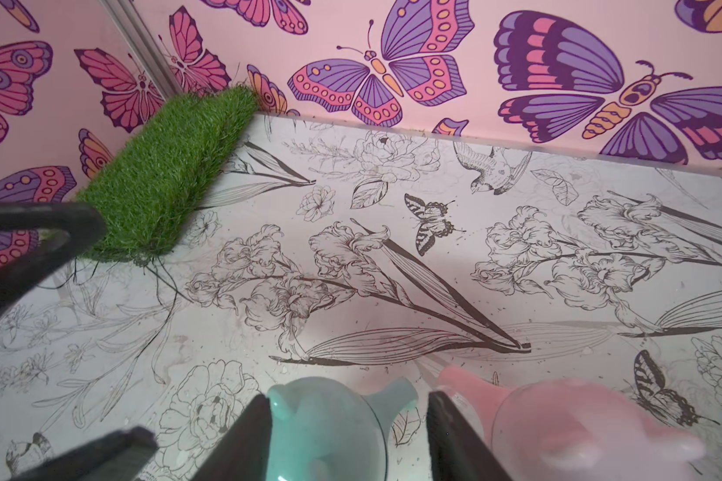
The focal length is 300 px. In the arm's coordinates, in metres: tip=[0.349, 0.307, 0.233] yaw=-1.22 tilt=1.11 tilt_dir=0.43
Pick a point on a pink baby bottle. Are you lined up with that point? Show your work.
Pink baby bottle: at (572, 421)
Spot straight below the gripper: (387, 453)
Error right in the picture: about 0.083 m
Error up in the picture: about 0.000 m
Picture right, in the arm's axes = (cos(yaw), sin(yaw)) = (cos(-1.22), sin(-1.22)) = (0.344, -0.939)
Picture up, in the arm's axes = (-sin(yaw), cos(yaw)) = (0.939, 0.344)
Move = error right * picture right + error up * picture up = 0.083 * (0.344, -0.939) + 0.000 * (0.939, 0.344) = (0.029, -0.078) m
Target = tip + move = (0.349, 0.307) + (0.029, -0.078) = (0.378, 0.229) m
Length of the move = sqrt(0.029^2 + (-0.078)^2) = 0.083 m
Lined up (within 0.02 m)? 0.083 >= 0.02, so no
